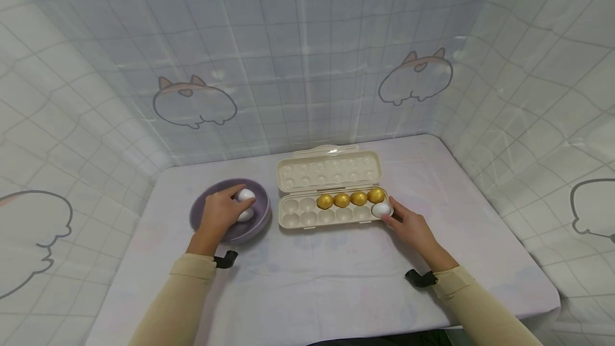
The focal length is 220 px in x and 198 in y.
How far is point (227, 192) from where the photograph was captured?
509 mm

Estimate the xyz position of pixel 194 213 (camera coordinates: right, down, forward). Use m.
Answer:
(-0.302, 0.112, 0.557)

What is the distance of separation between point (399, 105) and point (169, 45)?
61.7 centimetres

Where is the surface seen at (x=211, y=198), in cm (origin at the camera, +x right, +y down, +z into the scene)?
(-22.7, 6.2, 48.6)

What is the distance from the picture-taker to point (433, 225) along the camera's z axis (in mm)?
582

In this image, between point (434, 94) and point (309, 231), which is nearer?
point (309, 231)

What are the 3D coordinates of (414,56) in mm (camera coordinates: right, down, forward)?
(248, -322, 559)

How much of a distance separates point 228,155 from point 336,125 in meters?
0.40

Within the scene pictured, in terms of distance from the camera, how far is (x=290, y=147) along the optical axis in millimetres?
796

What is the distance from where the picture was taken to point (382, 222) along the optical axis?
0.59 metres

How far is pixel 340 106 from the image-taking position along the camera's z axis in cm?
66.8

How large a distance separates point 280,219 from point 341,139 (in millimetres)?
370

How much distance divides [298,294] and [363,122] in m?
0.57

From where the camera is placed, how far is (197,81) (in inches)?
21.59

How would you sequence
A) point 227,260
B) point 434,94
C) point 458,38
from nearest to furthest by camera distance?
point 227,260 < point 458,38 < point 434,94

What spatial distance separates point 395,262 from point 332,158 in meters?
0.34

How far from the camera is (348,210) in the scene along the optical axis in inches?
23.94

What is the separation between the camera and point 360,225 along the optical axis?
1.938 feet

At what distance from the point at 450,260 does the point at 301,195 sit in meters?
0.39

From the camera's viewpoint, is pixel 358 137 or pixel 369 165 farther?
pixel 358 137

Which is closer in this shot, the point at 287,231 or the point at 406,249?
the point at 406,249

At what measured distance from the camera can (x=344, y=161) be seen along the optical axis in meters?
0.67

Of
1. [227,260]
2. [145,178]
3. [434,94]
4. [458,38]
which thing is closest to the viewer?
[227,260]
